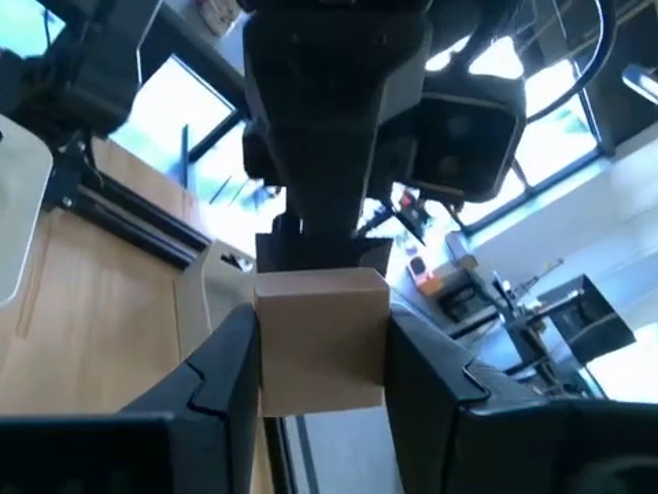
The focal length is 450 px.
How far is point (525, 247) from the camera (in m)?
4.75
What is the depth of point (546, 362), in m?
3.11
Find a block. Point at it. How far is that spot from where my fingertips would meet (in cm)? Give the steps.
Where the fingertips would meet: pixel (316, 324), depth ~ 10.9 cm
Block: pixel (321, 308), depth ~ 10.0 cm
Forward = object depth - fingertip depth = 10.0 - 10.9 = -0.9 cm
Right of the fingertips ~ 0.0 cm
Down from the fingertips ~ -0.5 cm
Total distance = sqrt(forward**2 + right**2 + down**2) = sqrt((-0.9)**2 + 0.0**2 + (-0.5)**2) = 1.0 cm
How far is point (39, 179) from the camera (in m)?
0.39
